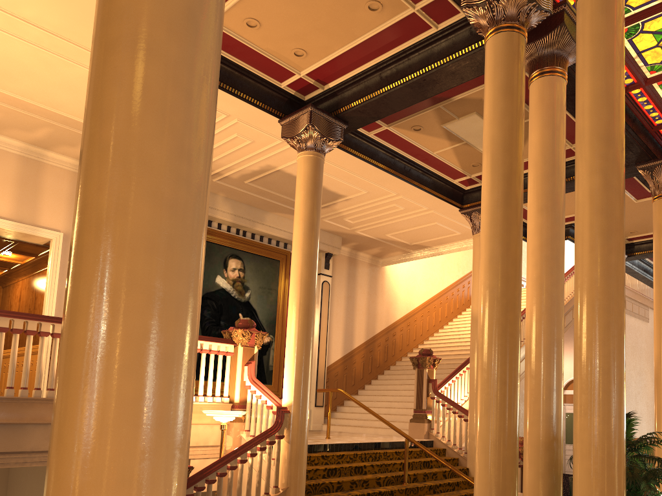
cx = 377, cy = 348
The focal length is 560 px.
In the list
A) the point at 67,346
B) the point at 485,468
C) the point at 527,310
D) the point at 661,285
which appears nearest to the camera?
the point at 67,346

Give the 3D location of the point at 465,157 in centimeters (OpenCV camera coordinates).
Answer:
(142, -310, 917)

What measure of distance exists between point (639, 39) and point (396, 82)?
2.69 metres

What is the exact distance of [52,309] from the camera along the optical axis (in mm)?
9596

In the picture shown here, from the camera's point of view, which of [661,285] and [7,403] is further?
[661,285]

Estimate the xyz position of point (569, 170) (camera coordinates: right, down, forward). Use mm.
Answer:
(3153, -2911, 9223)

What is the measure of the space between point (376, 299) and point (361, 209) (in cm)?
419

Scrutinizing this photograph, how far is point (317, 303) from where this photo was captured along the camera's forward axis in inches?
544

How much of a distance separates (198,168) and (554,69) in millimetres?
4911

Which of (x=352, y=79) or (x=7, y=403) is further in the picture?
(x=352, y=79)

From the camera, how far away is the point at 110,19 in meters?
1.51

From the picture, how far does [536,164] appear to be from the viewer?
211 inches

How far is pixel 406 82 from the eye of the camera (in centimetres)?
661

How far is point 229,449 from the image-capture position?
768 centimetres

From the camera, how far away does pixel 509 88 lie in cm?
474

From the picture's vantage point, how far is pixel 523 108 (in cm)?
481

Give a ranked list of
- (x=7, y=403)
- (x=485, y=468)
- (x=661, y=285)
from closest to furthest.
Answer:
1. (x=485, y=468)
2. (x=7, y=403)
3. (x=661, y=285)

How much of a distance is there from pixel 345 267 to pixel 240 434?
8.02 meters

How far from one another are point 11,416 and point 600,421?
5.67 metres

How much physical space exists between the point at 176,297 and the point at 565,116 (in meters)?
5.05

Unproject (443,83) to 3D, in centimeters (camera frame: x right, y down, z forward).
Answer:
(76, -310, 657)

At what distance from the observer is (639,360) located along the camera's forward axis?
20.8 metres

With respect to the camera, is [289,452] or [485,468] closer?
[485,468]
